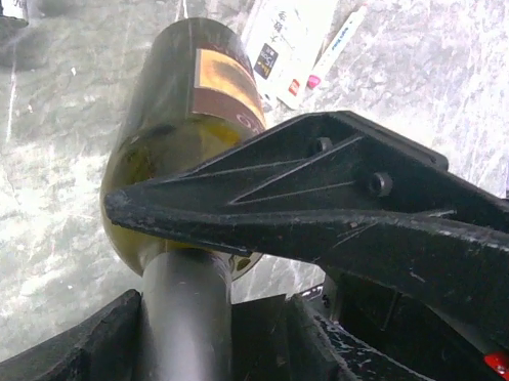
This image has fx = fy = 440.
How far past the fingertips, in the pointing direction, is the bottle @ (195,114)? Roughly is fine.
About 6 cm
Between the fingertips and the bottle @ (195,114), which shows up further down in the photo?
The fingertips
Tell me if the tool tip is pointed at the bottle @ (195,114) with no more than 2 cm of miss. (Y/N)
N
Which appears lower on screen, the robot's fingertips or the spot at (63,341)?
The spot at (63,341)
